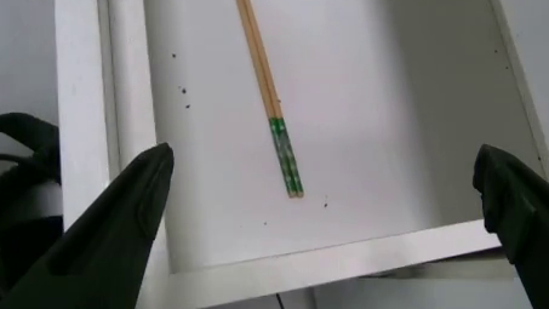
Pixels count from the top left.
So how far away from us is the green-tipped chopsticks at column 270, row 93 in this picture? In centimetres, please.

37.9 cm.

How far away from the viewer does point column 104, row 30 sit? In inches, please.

7.6 in.

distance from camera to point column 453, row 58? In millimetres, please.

439 mm.

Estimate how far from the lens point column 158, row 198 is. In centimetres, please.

10.9 cm.

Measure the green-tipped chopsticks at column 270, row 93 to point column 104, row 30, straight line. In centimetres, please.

20.1 cm.

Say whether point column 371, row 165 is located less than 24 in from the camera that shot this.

Yes.

